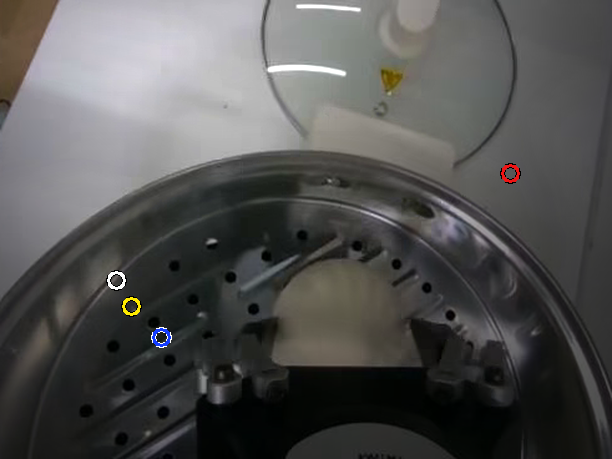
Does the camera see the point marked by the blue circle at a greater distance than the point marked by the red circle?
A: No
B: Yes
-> A
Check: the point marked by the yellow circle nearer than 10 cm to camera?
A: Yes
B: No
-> B
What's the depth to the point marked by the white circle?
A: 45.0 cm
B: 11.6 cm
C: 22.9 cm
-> C
